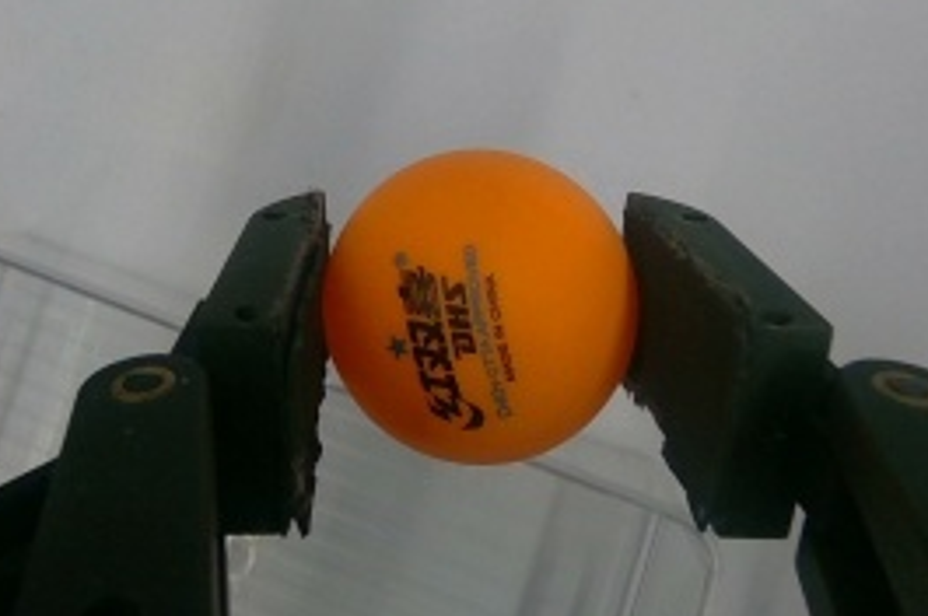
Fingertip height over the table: 143 millimeters
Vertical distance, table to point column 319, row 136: 0 millimeters
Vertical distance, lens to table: 255 millimeters
